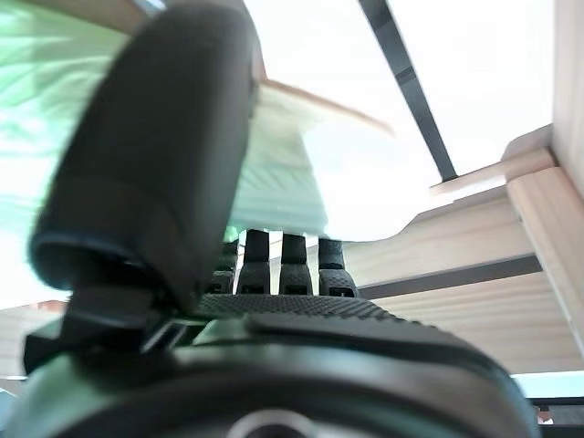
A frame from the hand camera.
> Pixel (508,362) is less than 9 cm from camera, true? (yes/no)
no
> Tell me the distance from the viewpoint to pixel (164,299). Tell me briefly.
Estimated at 5.7 cm.
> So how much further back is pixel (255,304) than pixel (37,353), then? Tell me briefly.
Estimated 2.1 cm.
